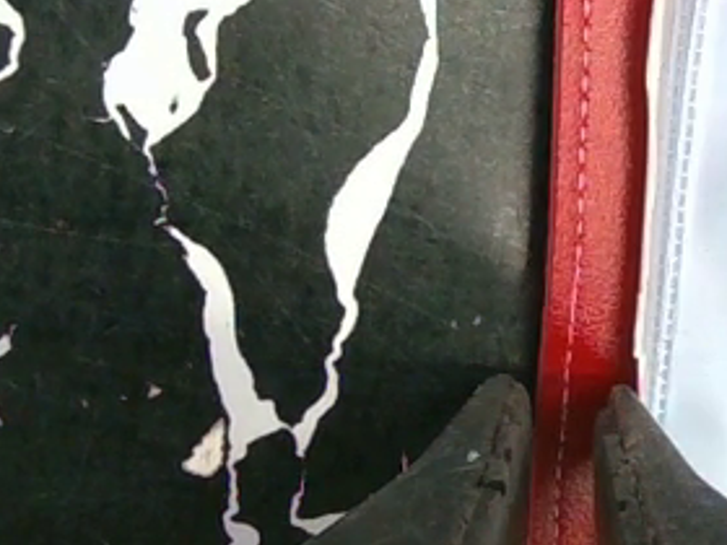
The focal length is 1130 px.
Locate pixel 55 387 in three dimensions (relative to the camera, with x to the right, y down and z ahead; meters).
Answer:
(-0.035, 0.014, 0.142)

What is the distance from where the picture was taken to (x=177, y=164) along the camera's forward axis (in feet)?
0.445

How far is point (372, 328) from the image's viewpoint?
0.144 metres

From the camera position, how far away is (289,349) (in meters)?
0.144

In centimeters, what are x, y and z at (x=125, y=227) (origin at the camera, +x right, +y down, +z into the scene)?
(-2.7, -0.5, 13.7)

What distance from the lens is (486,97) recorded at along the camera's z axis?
0.137 metres

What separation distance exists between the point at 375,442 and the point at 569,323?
0.030m

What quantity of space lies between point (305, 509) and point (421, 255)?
0.035 metres

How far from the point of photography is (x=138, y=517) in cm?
14.8

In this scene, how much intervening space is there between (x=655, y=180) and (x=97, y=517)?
8.1cm

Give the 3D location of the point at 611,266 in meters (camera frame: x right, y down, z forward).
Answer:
(0.032, -0.001, 0.142)

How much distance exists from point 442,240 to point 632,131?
0.027 m

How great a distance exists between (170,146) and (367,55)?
0.025 meters

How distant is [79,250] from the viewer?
138mm

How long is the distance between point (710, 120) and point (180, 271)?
0.220 feet

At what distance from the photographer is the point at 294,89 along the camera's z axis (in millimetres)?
135

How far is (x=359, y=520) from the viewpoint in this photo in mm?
98

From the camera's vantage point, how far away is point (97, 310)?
140 millimetres
